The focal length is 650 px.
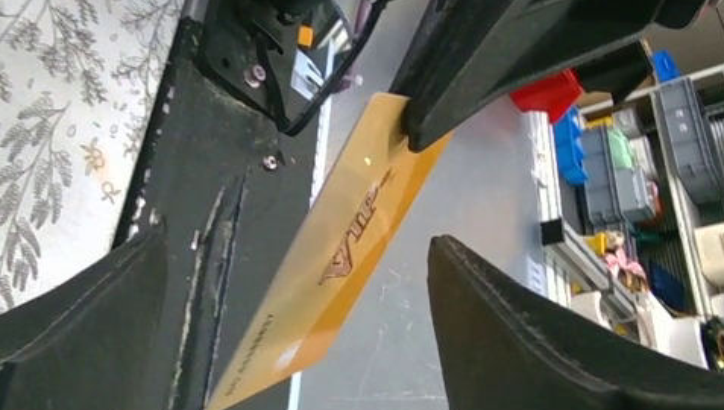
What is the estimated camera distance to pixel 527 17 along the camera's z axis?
0.15 meters

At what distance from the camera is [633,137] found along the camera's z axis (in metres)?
3.93

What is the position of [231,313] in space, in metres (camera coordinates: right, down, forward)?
(-0.068, 0.056, 0.336)

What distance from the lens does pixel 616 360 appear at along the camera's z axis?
0.08 metres

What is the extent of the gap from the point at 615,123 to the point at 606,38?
155.57 inches

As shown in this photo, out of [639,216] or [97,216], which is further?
[639,216]

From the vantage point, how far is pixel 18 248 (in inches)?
9.95

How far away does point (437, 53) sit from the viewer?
0.14m

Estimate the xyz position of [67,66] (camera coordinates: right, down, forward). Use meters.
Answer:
(-0.138, -0.065, 0.291)

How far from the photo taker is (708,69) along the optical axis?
12.601ft

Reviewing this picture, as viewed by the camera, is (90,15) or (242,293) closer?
(90,15)

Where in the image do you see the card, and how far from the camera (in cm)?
(349,231), 15.8 cm

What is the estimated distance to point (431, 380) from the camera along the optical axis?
0.48 meters

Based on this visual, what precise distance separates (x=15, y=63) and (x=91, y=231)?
0.266 feet

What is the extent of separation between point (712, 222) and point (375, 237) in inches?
154.20

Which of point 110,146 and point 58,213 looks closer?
point 58,213

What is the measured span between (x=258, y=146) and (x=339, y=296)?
22.9cm

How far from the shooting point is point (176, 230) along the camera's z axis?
32.1cm
